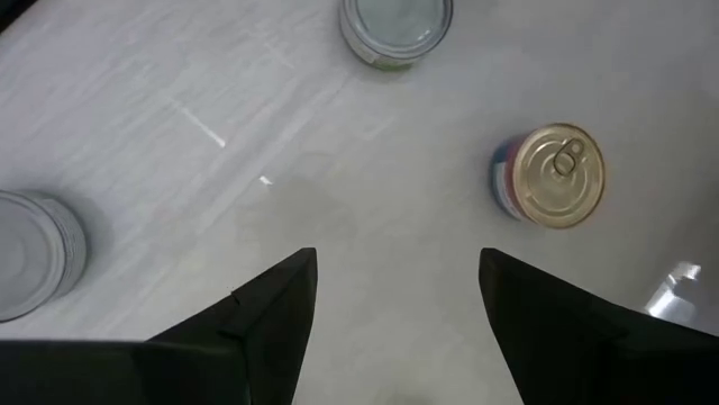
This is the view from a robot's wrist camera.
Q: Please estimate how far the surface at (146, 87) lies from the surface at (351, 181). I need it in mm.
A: 170 mm.
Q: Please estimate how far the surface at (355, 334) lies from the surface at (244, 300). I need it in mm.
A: 253 mm.
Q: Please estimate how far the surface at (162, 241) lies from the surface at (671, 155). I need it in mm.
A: 481 mm.
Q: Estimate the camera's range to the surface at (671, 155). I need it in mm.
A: 365 mm.
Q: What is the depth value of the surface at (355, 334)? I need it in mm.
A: 308 mm.
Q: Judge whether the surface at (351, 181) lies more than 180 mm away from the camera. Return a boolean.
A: True
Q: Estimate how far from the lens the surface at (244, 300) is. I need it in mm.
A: 72 mm.
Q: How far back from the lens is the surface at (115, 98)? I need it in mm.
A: 266 mm.
